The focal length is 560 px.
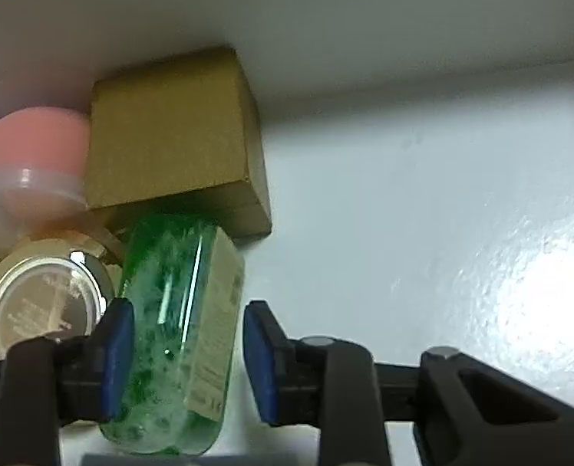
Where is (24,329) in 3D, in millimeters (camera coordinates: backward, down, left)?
(-204, 39, 99)

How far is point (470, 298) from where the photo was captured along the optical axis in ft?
0.67

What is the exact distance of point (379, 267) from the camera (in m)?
0.21

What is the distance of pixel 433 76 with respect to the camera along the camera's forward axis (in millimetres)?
234

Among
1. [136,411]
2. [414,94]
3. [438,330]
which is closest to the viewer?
[136,411]

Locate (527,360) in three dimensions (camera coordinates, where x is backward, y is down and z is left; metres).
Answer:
(-0.193, 0.047, -0.088)

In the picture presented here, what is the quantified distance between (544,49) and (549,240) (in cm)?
8.2

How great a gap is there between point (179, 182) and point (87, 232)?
0.05 m

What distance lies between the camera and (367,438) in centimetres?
7.1

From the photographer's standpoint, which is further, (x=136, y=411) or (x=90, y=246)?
(x=90, y=246)

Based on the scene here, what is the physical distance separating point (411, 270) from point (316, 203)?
0.152ft

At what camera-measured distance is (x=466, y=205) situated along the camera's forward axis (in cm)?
21.6

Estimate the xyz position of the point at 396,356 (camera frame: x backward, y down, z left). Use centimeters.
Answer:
(-20.2, 4.4, -4.0)

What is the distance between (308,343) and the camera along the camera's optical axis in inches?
4.40

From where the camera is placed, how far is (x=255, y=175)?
8.06 inches

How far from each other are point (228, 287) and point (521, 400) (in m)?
0.13

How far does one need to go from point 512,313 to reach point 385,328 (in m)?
0.05

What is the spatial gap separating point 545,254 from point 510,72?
81 millimetres

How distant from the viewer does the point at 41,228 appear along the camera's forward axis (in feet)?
0.69

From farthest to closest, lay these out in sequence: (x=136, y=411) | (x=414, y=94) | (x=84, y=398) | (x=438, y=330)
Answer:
(x=414, y=94) → (x=438, y=330) → (x=136, y=411) → (x=84, y=398)

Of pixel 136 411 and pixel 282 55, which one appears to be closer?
pixel 136 411

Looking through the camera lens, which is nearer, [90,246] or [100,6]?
[100,6]

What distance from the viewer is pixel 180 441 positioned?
17.0 centimetres
